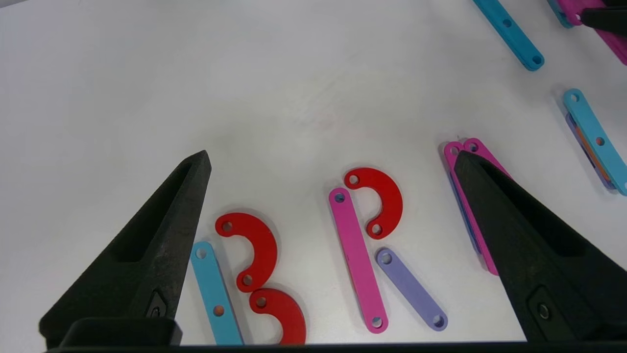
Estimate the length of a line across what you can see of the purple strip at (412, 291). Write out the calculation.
Physical size ~ 9.1 cm
Edges: (378, 250), (444, 329)
Size in pixels = sqrt((444 - 378)**2 + (329 - 250)**2) = 103 px
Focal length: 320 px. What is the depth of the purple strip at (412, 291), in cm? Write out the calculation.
Depth = focal length * physical size / size in pixels = 320 * 9.1 / 103 = 28.3 cm
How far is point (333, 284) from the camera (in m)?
0.29
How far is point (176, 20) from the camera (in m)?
0.33
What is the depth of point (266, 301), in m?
0.27
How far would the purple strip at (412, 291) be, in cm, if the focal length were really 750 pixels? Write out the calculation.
Depth = focal length * physical size / size in pixels = 750 * 9.1 / 103 = 66.3 cm
